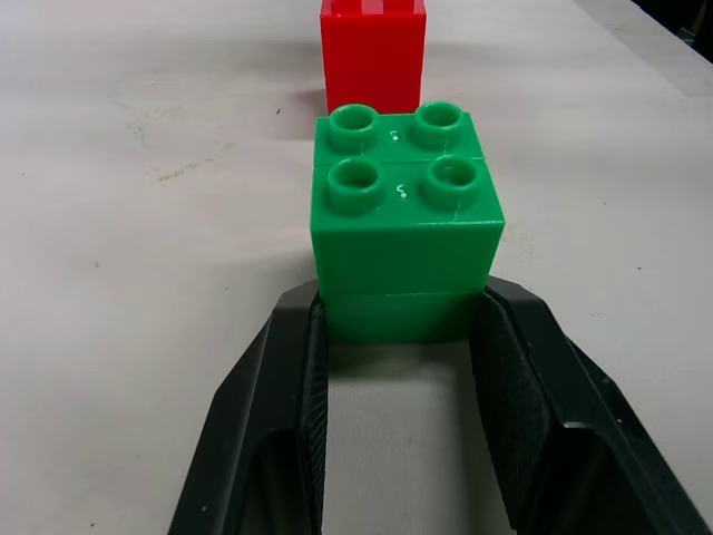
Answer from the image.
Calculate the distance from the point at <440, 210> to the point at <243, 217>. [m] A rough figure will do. Estimated: 0.07 meters.
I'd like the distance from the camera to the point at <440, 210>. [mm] It's about 77 millimeters away.
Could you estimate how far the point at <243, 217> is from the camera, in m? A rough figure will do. Somewhere near 0.12 meters.
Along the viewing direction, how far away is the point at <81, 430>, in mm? The camera is 86 millimeters from the point at <81, 430>.
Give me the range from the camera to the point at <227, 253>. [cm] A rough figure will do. 11 centimeters.
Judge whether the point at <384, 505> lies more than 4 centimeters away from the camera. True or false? True.
